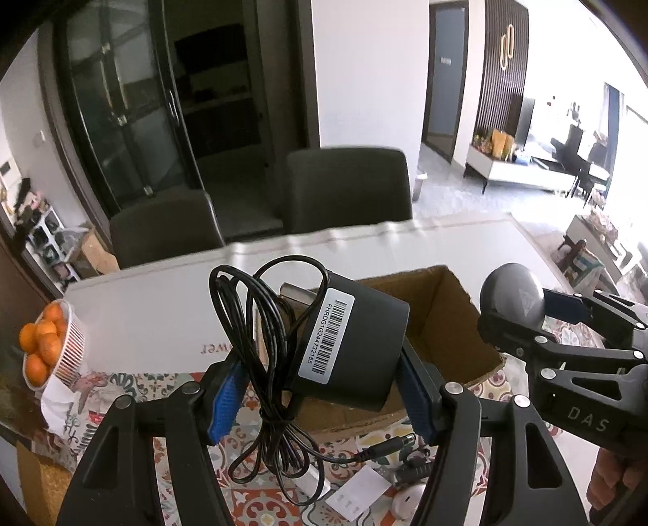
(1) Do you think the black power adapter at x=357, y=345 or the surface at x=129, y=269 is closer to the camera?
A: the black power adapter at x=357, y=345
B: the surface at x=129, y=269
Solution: A: the black power adapter at x=357, y=345
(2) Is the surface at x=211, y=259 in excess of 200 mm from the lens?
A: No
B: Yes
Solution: B: Yes
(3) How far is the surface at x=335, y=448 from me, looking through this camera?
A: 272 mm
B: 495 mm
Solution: A: 272 mm
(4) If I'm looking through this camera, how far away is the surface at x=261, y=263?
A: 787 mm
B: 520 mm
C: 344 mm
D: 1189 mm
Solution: B: 520 mm
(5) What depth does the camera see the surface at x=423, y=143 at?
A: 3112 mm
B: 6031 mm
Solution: A: 3112 mm
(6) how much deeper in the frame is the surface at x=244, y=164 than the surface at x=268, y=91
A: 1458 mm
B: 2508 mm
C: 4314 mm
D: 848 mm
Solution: A: 1458 mm
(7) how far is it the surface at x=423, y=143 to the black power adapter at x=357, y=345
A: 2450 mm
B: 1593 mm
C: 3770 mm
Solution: C: 3770 mm
